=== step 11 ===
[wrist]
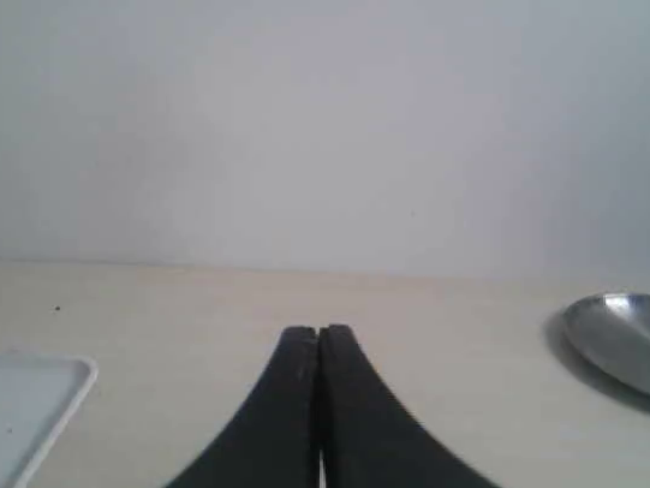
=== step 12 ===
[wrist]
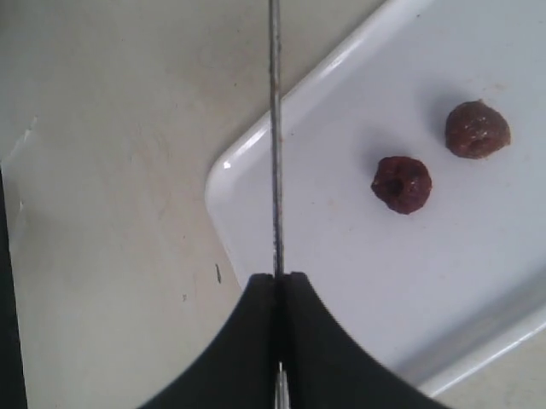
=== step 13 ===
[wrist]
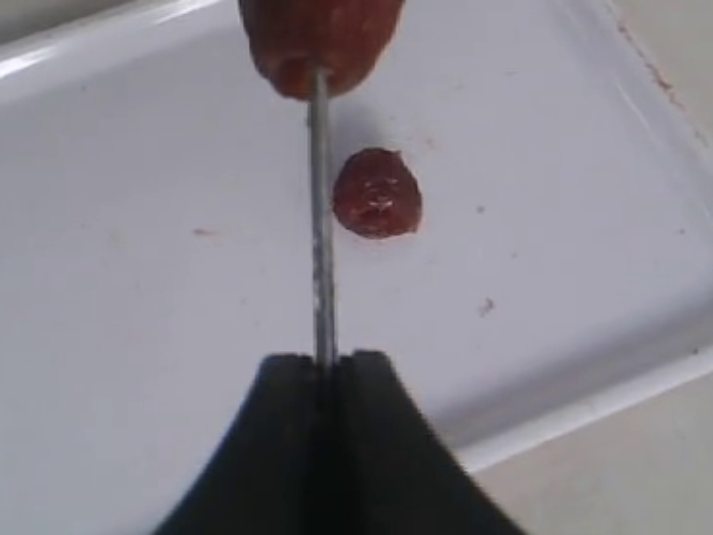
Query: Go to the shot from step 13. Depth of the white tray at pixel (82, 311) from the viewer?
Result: Approximately 29.6 cm
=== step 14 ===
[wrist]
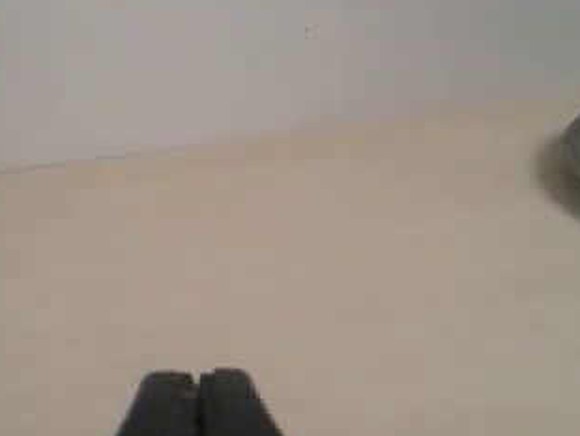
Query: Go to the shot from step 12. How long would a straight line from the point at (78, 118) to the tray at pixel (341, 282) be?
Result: Approximately 36.6 cm
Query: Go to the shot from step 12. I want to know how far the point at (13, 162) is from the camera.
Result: Approximately 52.4 cm
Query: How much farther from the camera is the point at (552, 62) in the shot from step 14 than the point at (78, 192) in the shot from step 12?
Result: 27.8 cm
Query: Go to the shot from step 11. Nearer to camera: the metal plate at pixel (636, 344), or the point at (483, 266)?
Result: The metal plate at pixel (636, 344)
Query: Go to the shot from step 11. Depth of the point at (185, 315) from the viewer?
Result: Approximately 60.7 cm
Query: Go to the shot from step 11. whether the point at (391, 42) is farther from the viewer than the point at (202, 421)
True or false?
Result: True
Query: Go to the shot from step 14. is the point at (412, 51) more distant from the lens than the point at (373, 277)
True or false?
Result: True
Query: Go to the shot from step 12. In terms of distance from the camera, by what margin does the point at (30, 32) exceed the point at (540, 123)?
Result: Approximately 43.2 cm
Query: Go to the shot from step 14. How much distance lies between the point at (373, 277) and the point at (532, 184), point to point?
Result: Approximately 14.1 cm
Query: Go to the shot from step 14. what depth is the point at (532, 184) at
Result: Approximately 59.0 cm
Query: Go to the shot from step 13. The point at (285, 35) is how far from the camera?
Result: Approximately 10.9 cm
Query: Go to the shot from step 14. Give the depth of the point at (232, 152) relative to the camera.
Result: Approximately 67.1 cm
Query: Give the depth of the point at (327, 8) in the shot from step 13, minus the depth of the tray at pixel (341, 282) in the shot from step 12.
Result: -12.5 cm
